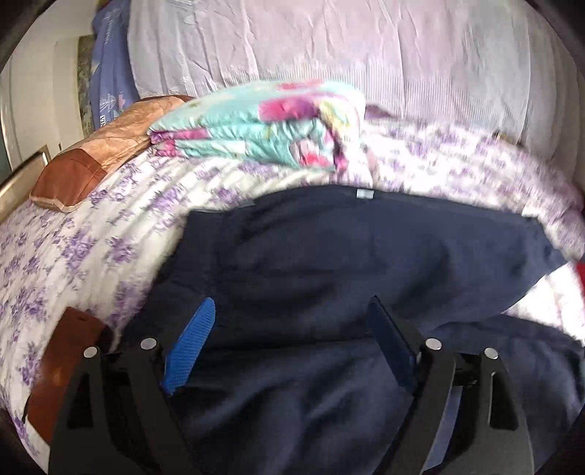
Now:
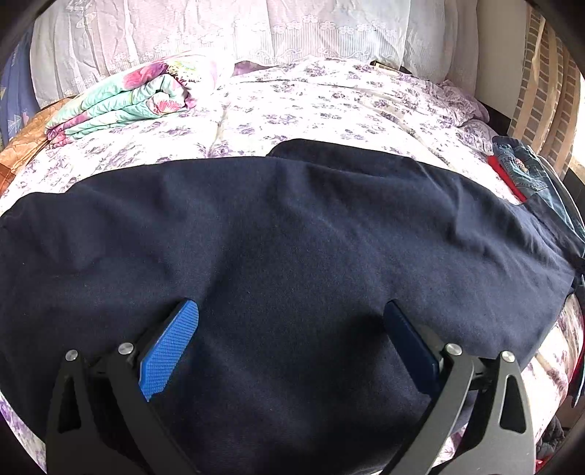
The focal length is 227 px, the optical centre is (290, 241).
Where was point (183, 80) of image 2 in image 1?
[337, 135]
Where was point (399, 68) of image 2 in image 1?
[516, 143]
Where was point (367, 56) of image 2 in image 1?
[492, 125]
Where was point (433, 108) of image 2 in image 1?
[541, 196]
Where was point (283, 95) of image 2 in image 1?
[419, 163]
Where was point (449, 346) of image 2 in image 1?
on the gripper
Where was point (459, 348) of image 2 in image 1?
on the gripper
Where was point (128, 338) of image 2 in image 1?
on the gripper
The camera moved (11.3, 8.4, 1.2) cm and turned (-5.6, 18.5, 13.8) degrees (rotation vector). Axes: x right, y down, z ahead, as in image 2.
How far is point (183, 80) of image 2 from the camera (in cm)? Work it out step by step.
Match in image 1: (337, 135)
Lens distortion: too large to triangulate
Depth by eye ≈ 28.4 cm
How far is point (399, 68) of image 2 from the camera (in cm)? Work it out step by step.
Match in image 1: (516, 143)
Lens distortion: too large to triangulate
Depth by eye ≈ 56.7 cm
